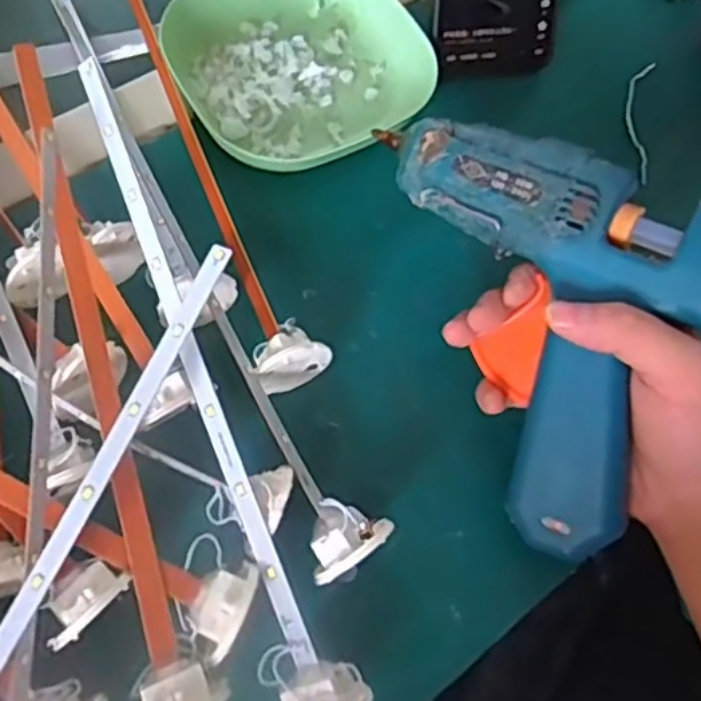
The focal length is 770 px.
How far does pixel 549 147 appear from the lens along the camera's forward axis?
13.21 inches

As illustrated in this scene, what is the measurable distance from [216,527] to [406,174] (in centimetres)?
18.0

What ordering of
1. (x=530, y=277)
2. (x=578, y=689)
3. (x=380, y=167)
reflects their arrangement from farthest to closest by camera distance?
(x=578, y=689), (x=380, y=167), (x=530, y=277)

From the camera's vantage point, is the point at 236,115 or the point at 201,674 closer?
the point at 201,674

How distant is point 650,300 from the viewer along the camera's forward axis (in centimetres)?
31.9

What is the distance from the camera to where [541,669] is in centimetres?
48.8

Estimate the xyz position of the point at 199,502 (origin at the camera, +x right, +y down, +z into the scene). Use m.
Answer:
(-0.063, 0.061, 0.331)

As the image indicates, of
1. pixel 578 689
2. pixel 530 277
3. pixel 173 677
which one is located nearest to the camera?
pixel 173 677

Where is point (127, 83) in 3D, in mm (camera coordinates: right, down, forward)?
(-130, -156, 428)

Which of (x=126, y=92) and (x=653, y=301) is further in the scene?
(x=126, y=92)

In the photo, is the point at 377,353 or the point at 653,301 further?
the point at 377,353

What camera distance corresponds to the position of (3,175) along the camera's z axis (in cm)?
37.5

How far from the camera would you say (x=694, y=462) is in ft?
1.061

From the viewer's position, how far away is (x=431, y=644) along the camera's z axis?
1.143 ft

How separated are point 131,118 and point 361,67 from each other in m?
0.141

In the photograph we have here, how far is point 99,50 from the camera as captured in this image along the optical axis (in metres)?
0.440

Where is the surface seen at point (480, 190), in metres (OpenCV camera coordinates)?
(0.058, -0.072, 0.343)

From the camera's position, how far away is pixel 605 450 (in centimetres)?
33.7

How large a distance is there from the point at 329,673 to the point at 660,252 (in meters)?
0.211

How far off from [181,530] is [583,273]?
0.198m

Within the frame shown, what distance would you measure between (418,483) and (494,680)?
18.9 cm

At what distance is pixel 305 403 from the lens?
37.7cm

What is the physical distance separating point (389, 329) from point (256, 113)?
146 millimetres
